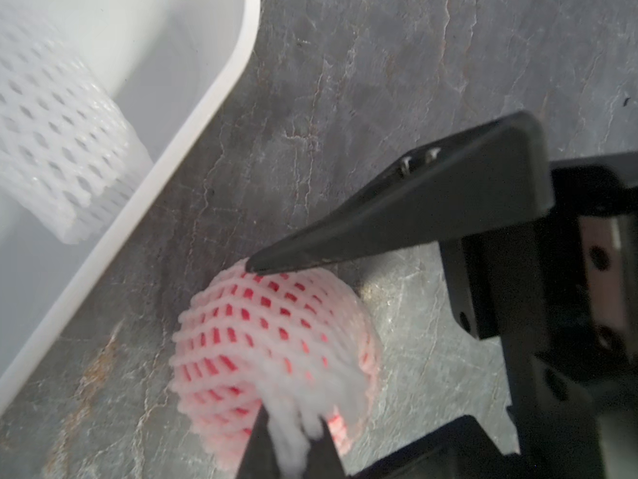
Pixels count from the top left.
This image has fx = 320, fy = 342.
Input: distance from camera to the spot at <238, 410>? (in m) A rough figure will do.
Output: around 0.10m
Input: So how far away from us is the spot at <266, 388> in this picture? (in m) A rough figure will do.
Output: around 0.08m
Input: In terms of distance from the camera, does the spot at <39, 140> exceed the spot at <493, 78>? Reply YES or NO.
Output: NO
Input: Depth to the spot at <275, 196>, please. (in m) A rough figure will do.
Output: around 0.18m
